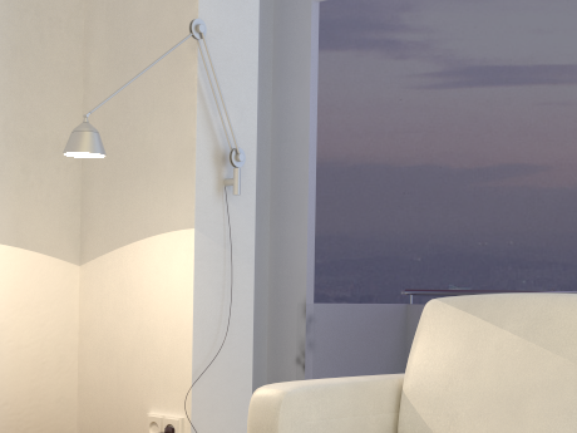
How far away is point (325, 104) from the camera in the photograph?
35.4ft

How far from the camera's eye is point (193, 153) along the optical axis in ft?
14.3

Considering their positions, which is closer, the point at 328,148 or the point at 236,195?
the point at 236,195

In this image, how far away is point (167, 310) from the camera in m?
4.40

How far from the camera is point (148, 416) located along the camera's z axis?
439 cm

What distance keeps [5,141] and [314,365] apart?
336 cm

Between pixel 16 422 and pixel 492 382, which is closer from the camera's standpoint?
pixel 492 382

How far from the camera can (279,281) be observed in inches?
293

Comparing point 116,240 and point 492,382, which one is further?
point 116,240

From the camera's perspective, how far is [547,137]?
35.2ft

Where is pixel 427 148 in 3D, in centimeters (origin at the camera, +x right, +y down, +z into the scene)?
(129, -63, 1074)

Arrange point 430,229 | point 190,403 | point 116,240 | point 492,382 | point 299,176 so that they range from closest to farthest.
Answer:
point 492,382, point 190,403, point 116,240, point 299,176, point 430,229

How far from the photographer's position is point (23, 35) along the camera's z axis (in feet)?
15.1

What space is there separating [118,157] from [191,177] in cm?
45

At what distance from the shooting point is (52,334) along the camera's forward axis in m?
4.65

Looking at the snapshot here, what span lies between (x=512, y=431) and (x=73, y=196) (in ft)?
7.36

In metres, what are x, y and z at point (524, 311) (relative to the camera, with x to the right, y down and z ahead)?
(0.72, 0.30, 3.50)

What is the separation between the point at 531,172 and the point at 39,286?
696 cm

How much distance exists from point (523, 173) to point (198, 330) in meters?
6.92

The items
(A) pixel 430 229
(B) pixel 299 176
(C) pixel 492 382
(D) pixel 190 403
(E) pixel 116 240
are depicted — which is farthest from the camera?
(A) pixel 430 229

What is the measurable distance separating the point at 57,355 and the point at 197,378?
0.73 m

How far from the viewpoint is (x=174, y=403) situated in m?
4.34

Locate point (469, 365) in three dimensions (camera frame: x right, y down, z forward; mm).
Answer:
(560, 466, 3521)
